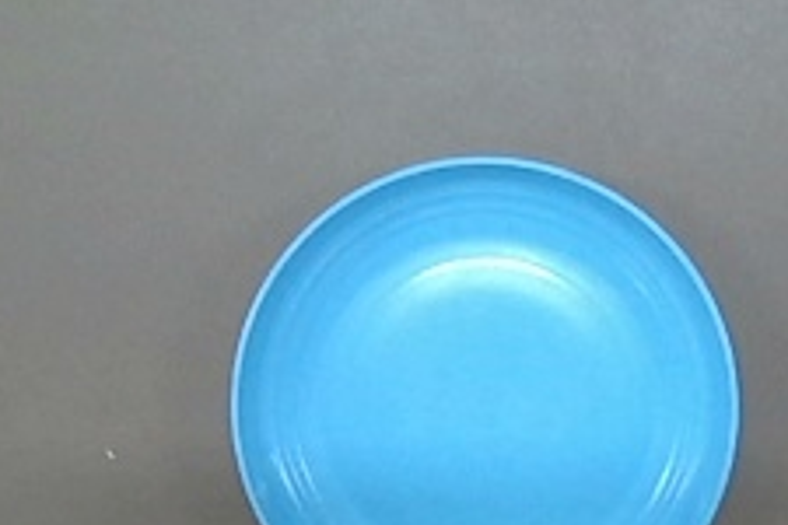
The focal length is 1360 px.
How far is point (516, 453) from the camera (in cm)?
55.2
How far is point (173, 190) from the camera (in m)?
0.54
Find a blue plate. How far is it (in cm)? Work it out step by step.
Pixel: (488, 383)
Edge pixels: (232, 407), (737, 407)
Size in pixels = 737 - 232 = 505 px
Actual size: about 19.7 cm
Distance = focal length * actual size / size in pixels = 1360 * 19.7 / 505 = 53.1 cm
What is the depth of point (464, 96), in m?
0.53
